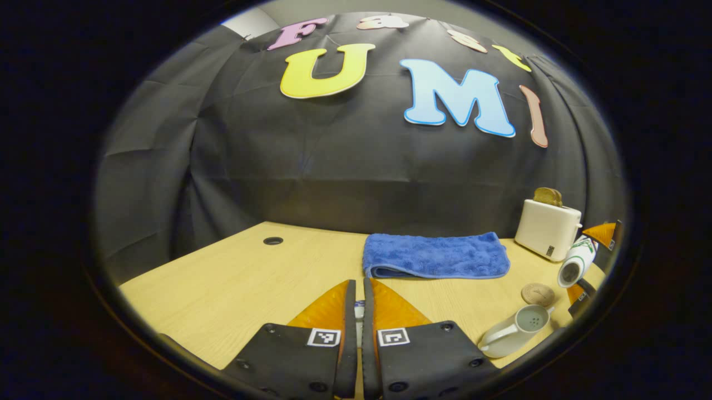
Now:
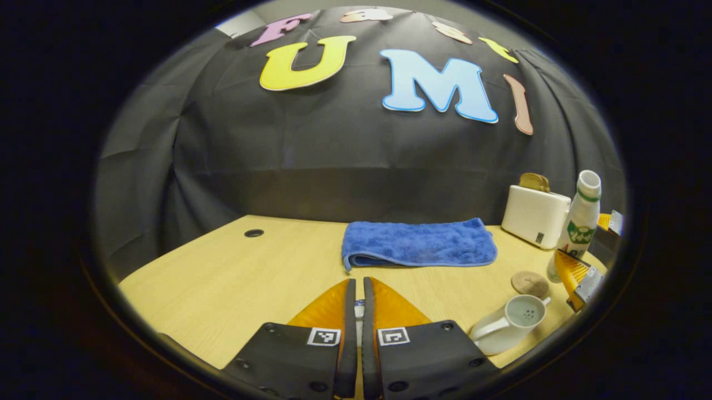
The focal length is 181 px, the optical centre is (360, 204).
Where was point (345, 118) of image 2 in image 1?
[367, 129]
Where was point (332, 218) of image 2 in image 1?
[352, 229]
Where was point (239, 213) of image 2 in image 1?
[257, 219]
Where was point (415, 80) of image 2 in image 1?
[435, 92]
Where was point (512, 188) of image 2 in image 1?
[526, 202]
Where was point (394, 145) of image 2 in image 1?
[414, 159]
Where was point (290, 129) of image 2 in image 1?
[311, 139]
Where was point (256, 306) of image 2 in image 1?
[278, 315]
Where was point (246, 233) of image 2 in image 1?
[264, 240]
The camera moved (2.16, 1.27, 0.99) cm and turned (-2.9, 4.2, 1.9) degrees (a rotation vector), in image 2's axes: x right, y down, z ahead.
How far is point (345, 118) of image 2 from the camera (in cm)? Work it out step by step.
In image 1: (367, 129)
Lens distortion: too large to triangulate
Depth by eye: about 50.0 cm
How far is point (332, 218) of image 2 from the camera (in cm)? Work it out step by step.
In image 1: (352, 229)
Lens distortion: small
Corrected for the turn = (352, 229) rotated by (2.9, -4.2, -1.9) degrees = (339, 220)
Shift in x = 339 - 332 = 7 px, too small to triangulate
Depth by eye: about 60.3 cm
